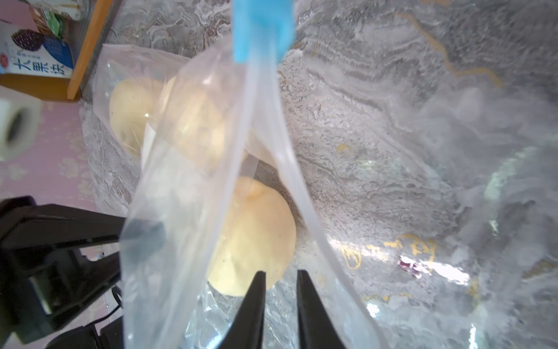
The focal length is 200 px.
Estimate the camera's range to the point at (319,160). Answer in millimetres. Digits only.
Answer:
148
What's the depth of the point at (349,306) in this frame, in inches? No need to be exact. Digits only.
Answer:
6
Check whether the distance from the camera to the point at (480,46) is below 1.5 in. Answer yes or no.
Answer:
no
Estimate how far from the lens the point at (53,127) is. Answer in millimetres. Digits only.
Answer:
496
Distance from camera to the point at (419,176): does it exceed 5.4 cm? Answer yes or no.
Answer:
yes
